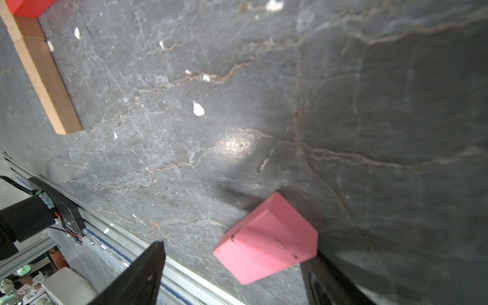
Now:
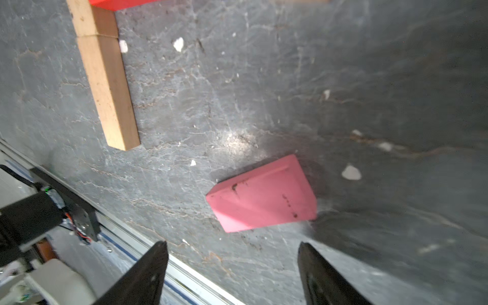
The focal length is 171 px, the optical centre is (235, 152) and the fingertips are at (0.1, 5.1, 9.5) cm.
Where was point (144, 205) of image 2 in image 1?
[102, 188]
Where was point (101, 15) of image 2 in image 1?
[25, 22]
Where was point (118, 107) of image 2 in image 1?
[53, 97]
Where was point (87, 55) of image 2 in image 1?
[23, 57]
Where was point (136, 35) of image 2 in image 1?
[53, 33]
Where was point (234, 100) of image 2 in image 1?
[118, 69]
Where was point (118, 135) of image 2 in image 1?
[58, 121]
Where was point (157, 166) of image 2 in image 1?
[98, 146]
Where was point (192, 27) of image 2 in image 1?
[79, 16]
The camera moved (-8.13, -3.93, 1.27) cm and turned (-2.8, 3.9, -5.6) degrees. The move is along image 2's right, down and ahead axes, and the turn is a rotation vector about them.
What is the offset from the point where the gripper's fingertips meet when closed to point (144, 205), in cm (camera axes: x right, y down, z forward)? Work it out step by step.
In image 1: (102, 188)
Lens distortion: small
Corrected for the turn = (102, 188) rotated by (2.8, -3.9, 5.6) degrees = (81, 167)
Parallax in x = 81 - 144 = -63 px
Pixels from centre = 81 - 235 = -154 px
Depth = (focal length × move right - pixels from centre × move ahead) / parallax = (171 × (-8.13) - (-154) × 1.27) / (-63) = (-1390.23 - (-195.58)) / (-63) = -1194.65 / (-63) = 19.0 cm
Right of the camera ≈ -10.1 cm
Down from the camera ≈ 5.4 cm
From the fingertips = (right, down, depth) - fingertips = (-10.1, 5.4, 19.0) - (0.1, 5.1, 9.5) = (-10.2, 0.3, 9.5) cm
Between the fingers? no
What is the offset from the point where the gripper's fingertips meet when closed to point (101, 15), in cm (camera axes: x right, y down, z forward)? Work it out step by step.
In image 1: (25, 22)
Lens distortion: small
Corrected for the turn = (25, 22) rotated by (2.8, -3.9, 5.6) degrees = (-1, -29)
Parallax in x = -1 - 101 = -102 px
Pixels from centre = -1 - 235 = -236 px
Depth = (focal length × move right - pixels from centre × move ahead) / parallax = (171 × (-8.13) - (-236) × 1.27) / (-102) = (-1390.23 - (-299.72)) / (-102) = -1090.51 / (-102) = 10.7 cm
Right of the camera ≈ -8.4 cm
Down from the camera ≈ -8.0 cm
From the fingertips = (right, down, depth) - fingertips = (-8.4, -8.0, 10.7) - (0.1, 5.1, 9.5) = (-8.5, -13.1, 1.2) cm
Between the fingers? no
